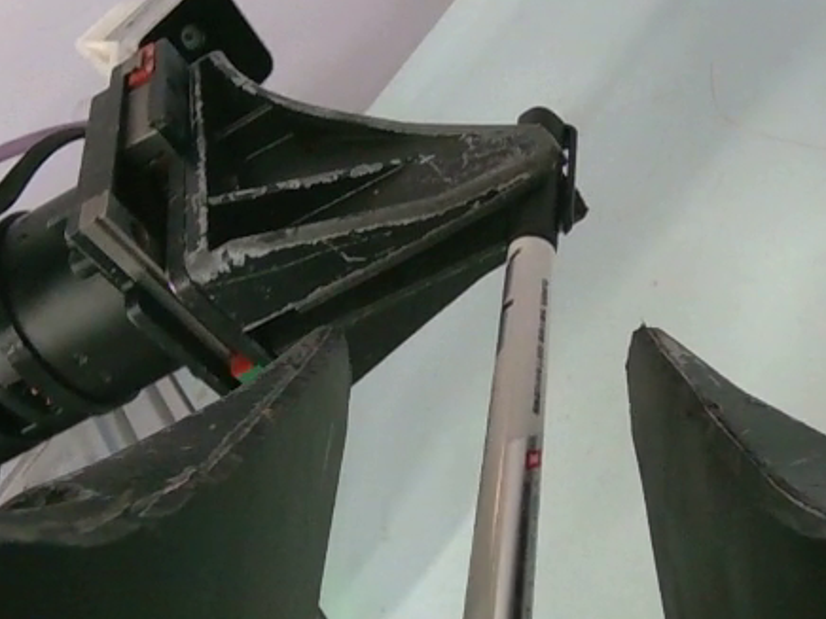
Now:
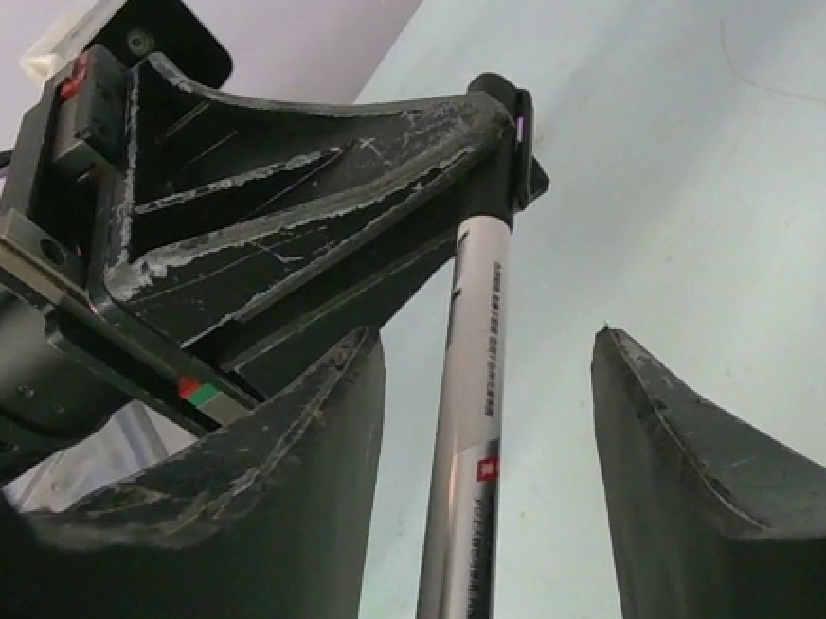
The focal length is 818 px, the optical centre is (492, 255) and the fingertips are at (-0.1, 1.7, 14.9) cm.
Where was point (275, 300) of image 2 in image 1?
[334, 294]
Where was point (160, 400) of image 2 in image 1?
[215, 376]
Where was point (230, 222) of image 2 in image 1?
[300, 219]
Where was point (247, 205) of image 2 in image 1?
[311, 205]
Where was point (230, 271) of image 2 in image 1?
[300, 265]
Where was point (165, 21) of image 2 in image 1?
[218, 20]
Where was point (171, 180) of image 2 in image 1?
[236, 175]
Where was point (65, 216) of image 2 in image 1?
[134, 198]
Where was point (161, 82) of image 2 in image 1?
[223, 81]
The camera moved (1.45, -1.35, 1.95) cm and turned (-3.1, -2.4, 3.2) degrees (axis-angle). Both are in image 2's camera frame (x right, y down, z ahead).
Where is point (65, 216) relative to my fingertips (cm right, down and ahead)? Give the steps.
Match in image 1: (134, 198)
Lens distortion: small
Corrected for the turn = (134, 198) rotated by (3.1, 2.4, -3.2) degrees = (169, 174)
Parallax in x = 169 - 65 = 104 px
Pixels from centre = 169 - 492 = -323 px
Depth = (focal length × move right - pixels from centre × move ahead) / parallax = (818 × 1.45 - (-323) × 1.95) / 104 = (1186.1 - (-629.85)) / 104 = 1815.95 / 104 = 17.5 cm
Right of the camera = (x - centre x) × depth / focal length = (65 - 492) × 17.5 / 818 = -9.1 cm
Down from the camera = (y - centre y) × depth / focal length = (216 - 255) × 17.5 / 818 = -0.8 cm
From the fingertips = (right, down, depth) - fingertips = (-9.1, -0.8, 17.5) - (-0.1, 1.7, 14.9) = (-9.0, -2.5, 2.6) cm
Between the fingers? no
